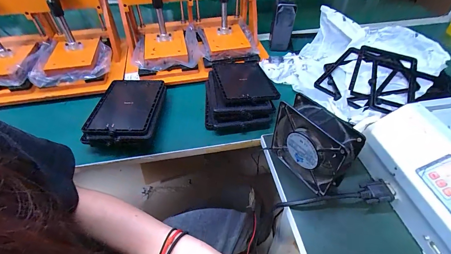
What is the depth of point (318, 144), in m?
0.35
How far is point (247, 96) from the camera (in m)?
0.52
